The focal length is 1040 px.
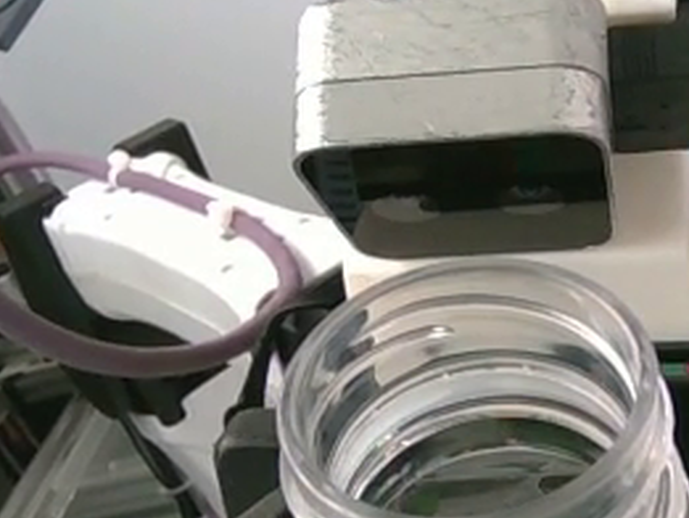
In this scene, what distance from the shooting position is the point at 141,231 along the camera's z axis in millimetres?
431

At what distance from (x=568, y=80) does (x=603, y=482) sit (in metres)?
0.06

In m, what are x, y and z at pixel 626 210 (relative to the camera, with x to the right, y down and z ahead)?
(0.045, -0.008, 0.162)

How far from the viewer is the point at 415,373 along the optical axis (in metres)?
0.12

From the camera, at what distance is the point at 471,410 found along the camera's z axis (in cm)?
12.2

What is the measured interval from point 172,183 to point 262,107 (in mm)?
375

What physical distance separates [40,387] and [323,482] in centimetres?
134.2

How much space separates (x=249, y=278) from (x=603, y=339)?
11.07 inches

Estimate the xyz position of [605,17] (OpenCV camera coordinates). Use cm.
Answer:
(3.6, -3.3, 14.2)

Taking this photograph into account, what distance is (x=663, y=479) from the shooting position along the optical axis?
0.10 m

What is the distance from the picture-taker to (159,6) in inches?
30.83

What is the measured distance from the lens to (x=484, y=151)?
13.4 centimetres

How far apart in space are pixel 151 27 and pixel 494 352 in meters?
0.71

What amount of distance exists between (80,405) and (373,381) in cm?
125.7

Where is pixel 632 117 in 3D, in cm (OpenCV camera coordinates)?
(4.2, -2.1, 15.0)

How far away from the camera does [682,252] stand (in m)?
0.16

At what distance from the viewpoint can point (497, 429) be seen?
0.399 feet

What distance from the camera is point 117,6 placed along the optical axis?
0.79m
